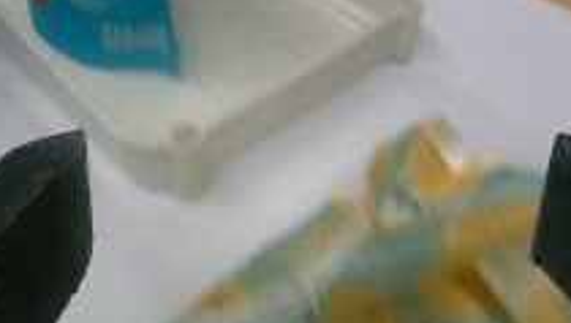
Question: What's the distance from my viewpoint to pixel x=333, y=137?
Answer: 316 millimeters

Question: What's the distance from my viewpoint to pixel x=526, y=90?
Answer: 355 millimeters

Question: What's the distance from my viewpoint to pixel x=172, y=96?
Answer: 327 millimeters

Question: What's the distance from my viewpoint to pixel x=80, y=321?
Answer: 235 millimeters

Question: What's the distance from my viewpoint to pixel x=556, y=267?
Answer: 93 millimeters

